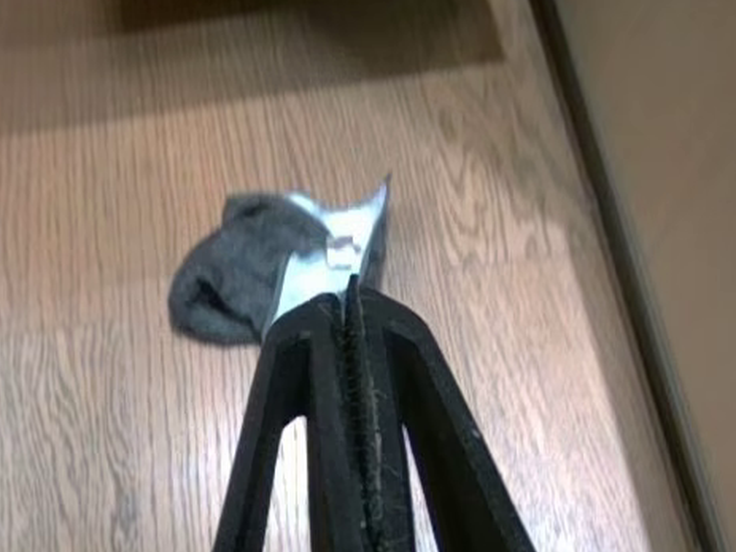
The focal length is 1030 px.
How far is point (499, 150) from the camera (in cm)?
80.3
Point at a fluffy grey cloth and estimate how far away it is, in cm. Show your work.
Location: (228, 279)
Edges: (197, 338), (287, 201)
Size in pixels = sqrt((287 - 197)^2 + (338 - 201)^2) = 164 px
True size ≈ 12.0 cm
Distance = focal length * true size / size in pixels = 1030 * 12.0 / 164 = 75.4 cm
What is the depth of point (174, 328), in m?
0.761
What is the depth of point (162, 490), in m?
0.715
